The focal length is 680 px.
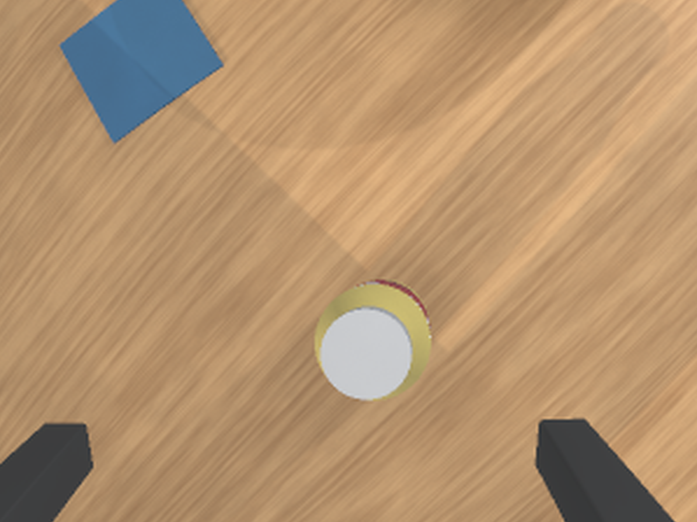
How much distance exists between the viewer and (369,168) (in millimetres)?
316

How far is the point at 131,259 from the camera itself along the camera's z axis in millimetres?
329

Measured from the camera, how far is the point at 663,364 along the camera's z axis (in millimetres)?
301

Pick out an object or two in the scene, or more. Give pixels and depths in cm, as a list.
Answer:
- bottle [374, 341]: 22.0 cm
- tile [141, 54]: 32.6 cm

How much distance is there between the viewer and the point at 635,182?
30.3 centimetres

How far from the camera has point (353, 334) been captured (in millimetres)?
221

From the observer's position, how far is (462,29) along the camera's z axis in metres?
0.311

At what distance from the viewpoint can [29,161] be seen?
0.336 m

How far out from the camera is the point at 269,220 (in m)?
0.322
